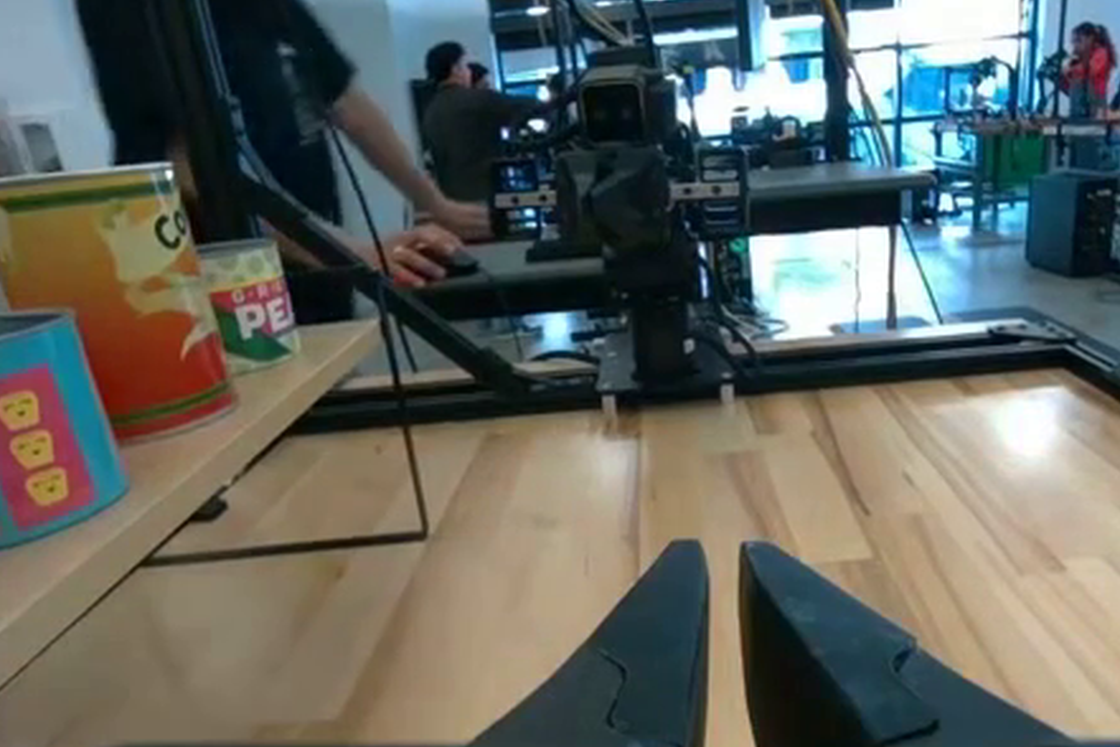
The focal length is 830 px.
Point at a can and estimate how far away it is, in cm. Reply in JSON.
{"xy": [90, 245], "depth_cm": 28.9}
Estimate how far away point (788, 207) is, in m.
1.162
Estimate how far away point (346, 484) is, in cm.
64.6
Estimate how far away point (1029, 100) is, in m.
5.469
